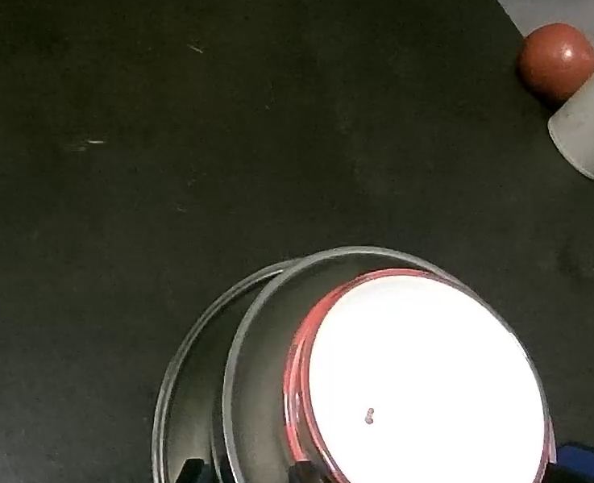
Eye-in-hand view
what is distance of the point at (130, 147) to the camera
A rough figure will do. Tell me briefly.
The depth is 28 centimetres.
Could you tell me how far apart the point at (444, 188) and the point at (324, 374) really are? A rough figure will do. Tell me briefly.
It comes to 23 centimetres.
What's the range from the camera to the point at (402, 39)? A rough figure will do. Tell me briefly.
It's about 45 centimetres away.
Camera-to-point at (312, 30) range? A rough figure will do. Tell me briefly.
Estimated at 40 centimetres.
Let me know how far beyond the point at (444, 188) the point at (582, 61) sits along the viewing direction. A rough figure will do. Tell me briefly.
Looks like 8 centimetres.
